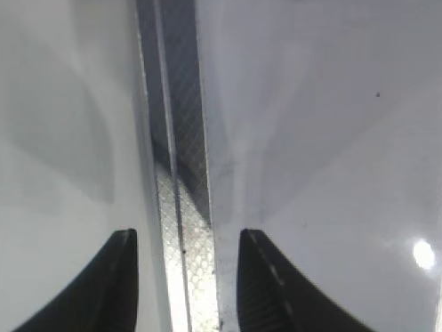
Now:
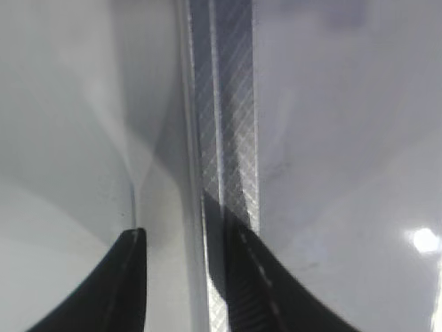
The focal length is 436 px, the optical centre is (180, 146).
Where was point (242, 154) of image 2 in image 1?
[193, 154]
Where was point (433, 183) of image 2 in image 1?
[367, 179]
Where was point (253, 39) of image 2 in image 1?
[199, 53]
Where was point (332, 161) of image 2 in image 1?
[274, 159]
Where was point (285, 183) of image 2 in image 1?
[234, 179]
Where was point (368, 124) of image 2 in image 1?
[304, 126]
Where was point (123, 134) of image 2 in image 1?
[89, 136]
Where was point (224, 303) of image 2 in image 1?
[185, 289]
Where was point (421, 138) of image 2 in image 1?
[353, 138]
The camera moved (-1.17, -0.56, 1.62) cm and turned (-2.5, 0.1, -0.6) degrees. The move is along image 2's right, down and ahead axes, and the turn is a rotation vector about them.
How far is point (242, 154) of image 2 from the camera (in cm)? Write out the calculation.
In image 1: (193, 154)
Lens distortion: small
Without the rotation = (193, 154) rotated by (2.5, -0.1, 0.6) degrees = (192, 135)
Disparity in x = 192 − 242 = -50 px
Pixels from centre = 192 − 180 = 12 px
Depth = (focal length × move right − pixels from centre × move ahead) ÷ disparity = (436 × (-1.17) − 12 × 1.62) ÷ (-50) = (-510.12 − 19.44) ÷ (-50) = -529.56 ÷ (-50) = 10.6 cm
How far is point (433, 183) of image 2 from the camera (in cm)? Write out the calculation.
In image 1: (367, 179)
Lens distortion: small
Without the rotation = (367, 179) rotated by (2.5, -0.1, 0.6) degrees = (365, 162)
Disparity in x = 365 − 433 = -68 px
Pixels from centre = 365 − 180 = 185 px
Depth = (focal length × move right − pixels from centre × move ahead) ÷ disparity = (436 × (-1.17) − 185 × 1.62) ÷ (-68) = (-510.12 − 299.7) ÷ (-68) = -809.82 ÷ (-68) = 11.9 cm
